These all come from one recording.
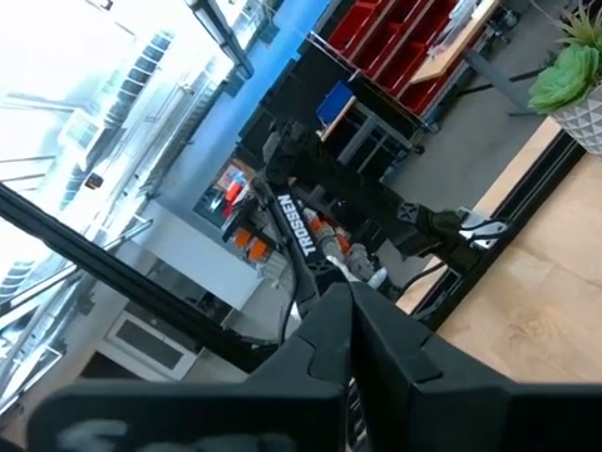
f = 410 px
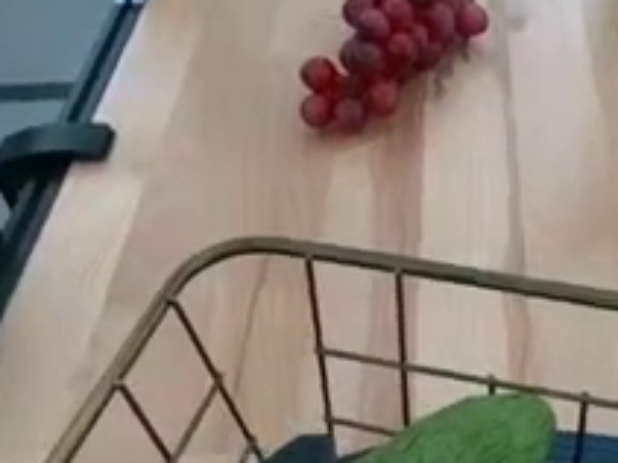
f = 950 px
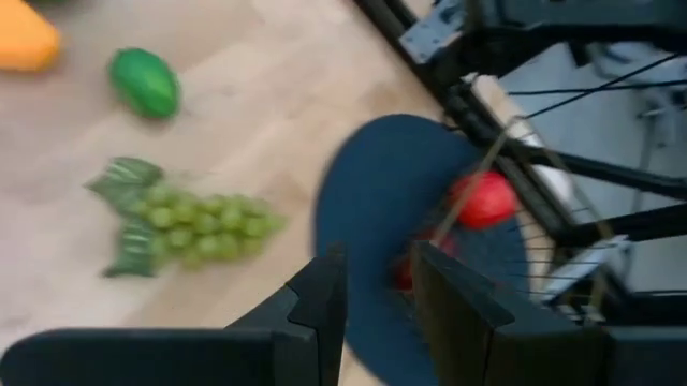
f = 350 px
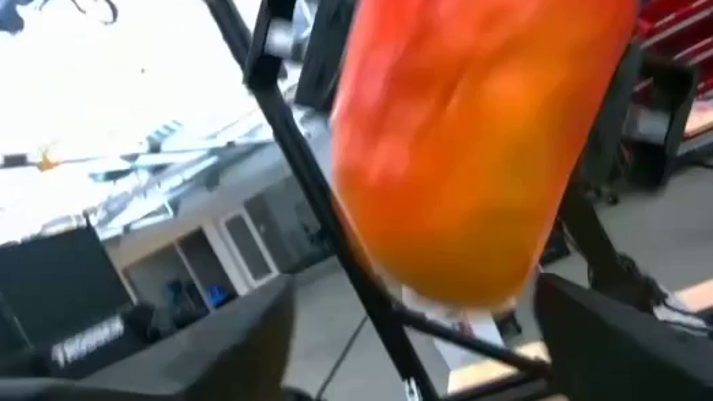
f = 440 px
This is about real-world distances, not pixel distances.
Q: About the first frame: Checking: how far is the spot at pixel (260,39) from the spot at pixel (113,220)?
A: 8.4 ft
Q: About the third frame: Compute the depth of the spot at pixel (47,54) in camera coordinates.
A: 0.9 ft
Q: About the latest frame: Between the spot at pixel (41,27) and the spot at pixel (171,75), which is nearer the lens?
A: the spot at pixel (41,27)
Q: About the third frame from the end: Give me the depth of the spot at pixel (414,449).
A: 0.7 ft
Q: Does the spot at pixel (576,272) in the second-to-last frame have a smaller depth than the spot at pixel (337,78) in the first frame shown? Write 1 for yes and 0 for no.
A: 1
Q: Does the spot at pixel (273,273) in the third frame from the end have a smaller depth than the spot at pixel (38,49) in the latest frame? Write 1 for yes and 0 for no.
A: 1
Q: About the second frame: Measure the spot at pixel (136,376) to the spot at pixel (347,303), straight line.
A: 0.3 ft
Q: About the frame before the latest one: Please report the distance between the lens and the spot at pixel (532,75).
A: 8.1 ft
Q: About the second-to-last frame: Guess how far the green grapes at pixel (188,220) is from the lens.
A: 0.9 ft
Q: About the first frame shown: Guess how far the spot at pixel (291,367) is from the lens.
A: 0.2 ft
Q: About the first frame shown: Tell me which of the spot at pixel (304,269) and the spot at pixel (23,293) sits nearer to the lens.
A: the spot at pixel (304,269)
